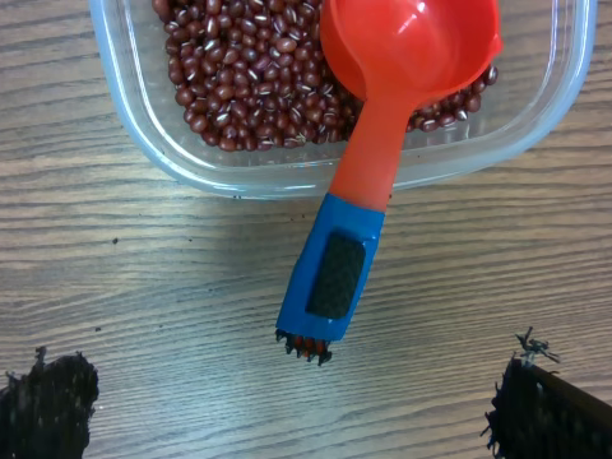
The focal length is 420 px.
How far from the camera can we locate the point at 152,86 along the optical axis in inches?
5.99

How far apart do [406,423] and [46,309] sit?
0.22 meters

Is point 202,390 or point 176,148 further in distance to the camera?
point 202,390

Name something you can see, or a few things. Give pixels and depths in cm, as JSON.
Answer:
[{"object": "red plastic scoop", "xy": [407, 51], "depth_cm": 14.1}]

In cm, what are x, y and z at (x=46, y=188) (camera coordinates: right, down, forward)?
(-12.9, -2.1, 20.2)

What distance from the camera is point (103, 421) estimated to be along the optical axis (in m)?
0.24

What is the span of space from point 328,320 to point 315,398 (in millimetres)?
133

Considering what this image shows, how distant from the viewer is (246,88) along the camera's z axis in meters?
0.17

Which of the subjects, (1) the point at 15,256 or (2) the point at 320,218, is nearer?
(2) the point at 320,218

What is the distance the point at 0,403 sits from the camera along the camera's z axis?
0.07 meters

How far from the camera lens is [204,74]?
16.4 cm

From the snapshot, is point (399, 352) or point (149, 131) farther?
point (399, 352)

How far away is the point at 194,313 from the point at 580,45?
205 millimetres

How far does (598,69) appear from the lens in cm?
21.4

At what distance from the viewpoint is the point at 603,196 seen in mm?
231

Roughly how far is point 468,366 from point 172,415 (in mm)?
177

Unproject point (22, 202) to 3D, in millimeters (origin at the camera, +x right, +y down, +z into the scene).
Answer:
(-141, -14, 203)

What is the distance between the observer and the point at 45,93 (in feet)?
0.63
